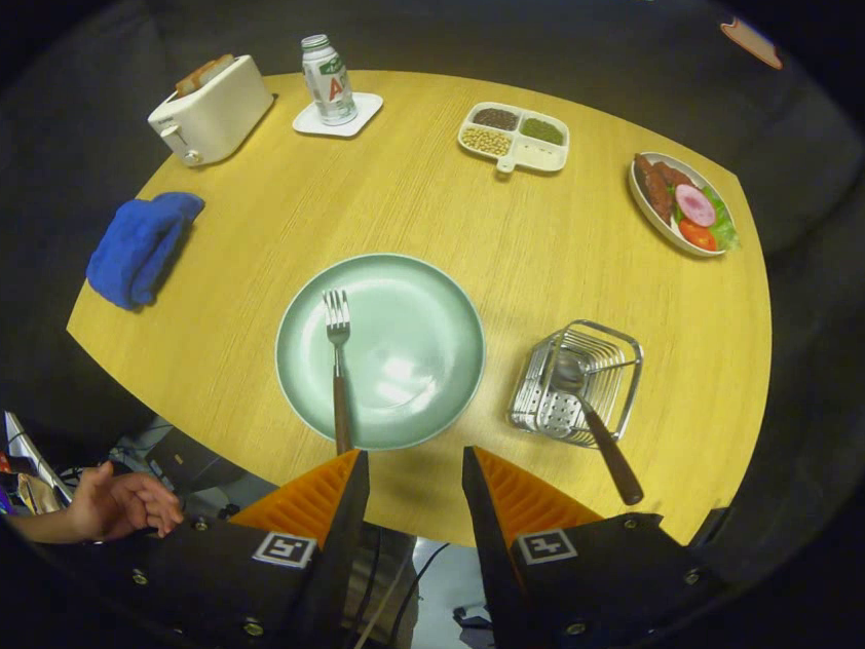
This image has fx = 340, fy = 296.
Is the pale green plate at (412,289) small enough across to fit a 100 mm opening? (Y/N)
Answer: N.
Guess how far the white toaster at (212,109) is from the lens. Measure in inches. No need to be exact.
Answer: 13 in.
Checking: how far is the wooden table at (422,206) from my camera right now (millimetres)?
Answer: 387 mm.
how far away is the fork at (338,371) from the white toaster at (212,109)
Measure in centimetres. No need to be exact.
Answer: 50 cm.
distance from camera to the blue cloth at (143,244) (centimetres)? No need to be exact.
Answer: 30 cm.
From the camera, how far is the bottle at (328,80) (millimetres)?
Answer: 343 mm.
